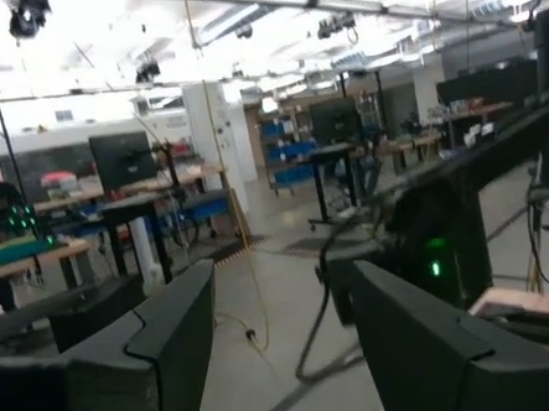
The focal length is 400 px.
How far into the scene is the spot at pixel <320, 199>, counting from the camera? About 499 cm.
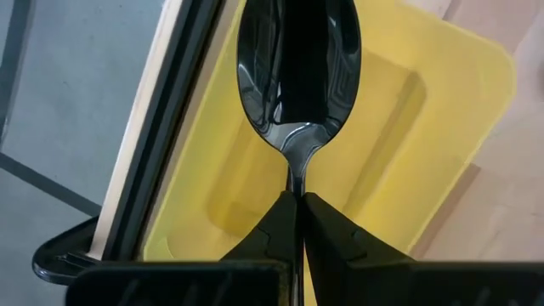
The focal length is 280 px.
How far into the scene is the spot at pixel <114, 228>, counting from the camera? About 21 cm.
